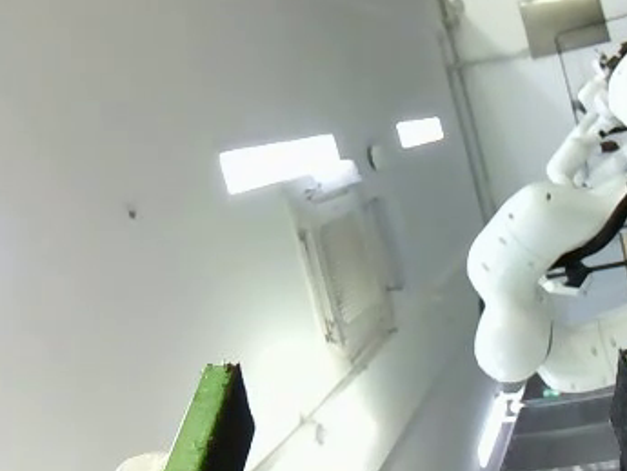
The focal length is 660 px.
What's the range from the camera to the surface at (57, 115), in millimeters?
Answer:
~1898 mm
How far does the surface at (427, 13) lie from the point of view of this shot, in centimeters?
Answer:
~511.7 cm
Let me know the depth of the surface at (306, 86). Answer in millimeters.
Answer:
~3211 mm
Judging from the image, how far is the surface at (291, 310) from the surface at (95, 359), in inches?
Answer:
~40.6 in
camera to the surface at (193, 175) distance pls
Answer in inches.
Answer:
~94.2 in
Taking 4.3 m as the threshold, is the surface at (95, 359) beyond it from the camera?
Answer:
no
